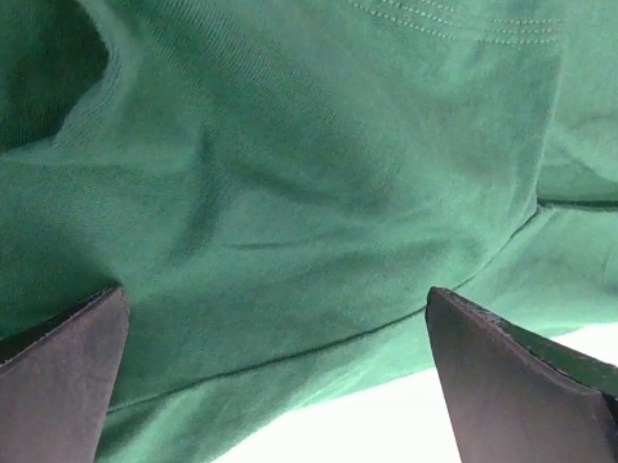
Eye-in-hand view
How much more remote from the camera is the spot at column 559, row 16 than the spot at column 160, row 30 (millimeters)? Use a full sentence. The distance from the camera to the spot at column 559, row 16 exceeds that to the spot at column 160, row 30 by 77 millimeters.
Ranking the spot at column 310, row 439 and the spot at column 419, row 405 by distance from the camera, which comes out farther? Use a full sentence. In terms of distance to the camera, between the spot at column 310, row 439 and the spot at column 419, row 405 the larger belongs to the spot at column 419, row 405.
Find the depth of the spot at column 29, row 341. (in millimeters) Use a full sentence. Measured from the camera, the spot at column 29, row 341 is 98 millimeters away.
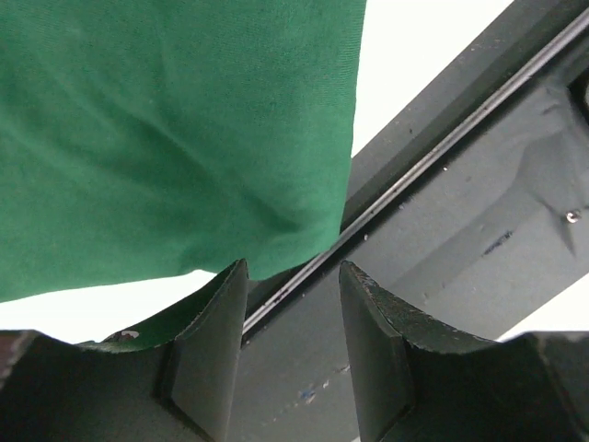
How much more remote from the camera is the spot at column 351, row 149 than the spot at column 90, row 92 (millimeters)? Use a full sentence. The distance from the camera to the spot at column 351, row 149 exceeds that to the spot at column 90, row 92 by 29 millimeters.
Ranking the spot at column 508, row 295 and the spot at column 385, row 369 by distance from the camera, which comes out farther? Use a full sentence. In terms of distance to the camera, between the spot at column 508, row 295 and the spot at column 385, row 369 the larger belongs to the spot at column 508, row 295.
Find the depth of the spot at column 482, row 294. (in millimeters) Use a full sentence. Measured from the camera, the spot at column 482, row 294 is 220 millimeters away.
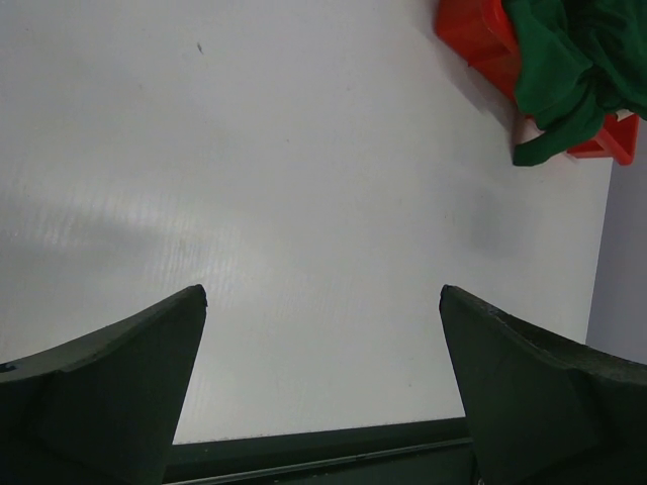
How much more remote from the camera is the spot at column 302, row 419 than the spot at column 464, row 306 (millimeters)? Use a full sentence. The distance from the camera to the spot at column 302, row 419 exceeds that to the spot at column 464, row 306 by 215 millimeters.
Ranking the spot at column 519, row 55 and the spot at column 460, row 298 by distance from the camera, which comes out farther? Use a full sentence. In terms of distance to the camera, between the spot at column 519, row 55 and the spot at column 460, row 298 the larger belongs to the spot at column 519, row 55.
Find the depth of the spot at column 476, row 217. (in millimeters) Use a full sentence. Measured from the camera, the spot at column 476, row 217 is 484 millimeters away.
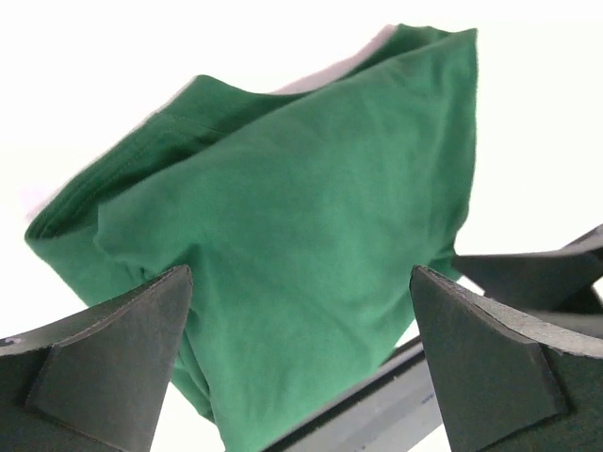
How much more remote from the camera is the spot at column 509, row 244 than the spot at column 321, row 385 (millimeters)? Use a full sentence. The distance from the camera to the spot at column 509, row 244 exceeds that to the spot at column 321, row 385 by 179 millimeters.
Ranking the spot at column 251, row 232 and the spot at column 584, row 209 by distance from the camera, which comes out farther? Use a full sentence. In terms of distance to the camera, between the spot at column 251, row 232 and the spot at column 584, row 209 the larger belongs to the spot at column 584, row 209.
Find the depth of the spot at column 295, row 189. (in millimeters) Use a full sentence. Measured from the camera, the spot at column 295, row 189 is 188 millimeters away.
